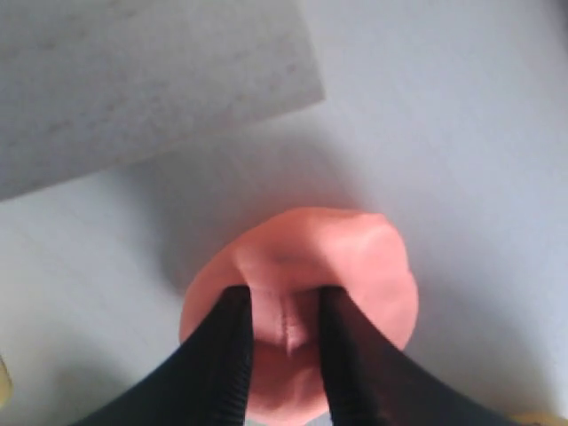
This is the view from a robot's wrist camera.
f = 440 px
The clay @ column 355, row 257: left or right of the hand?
Horizontally, the clay @ column 355, row 257 is offset from the gripper to the right.
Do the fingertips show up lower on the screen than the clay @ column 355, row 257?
Yes.
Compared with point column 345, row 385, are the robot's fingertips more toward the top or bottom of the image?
The robot's fingertips are closer to the top edge than point column 345, row 385.
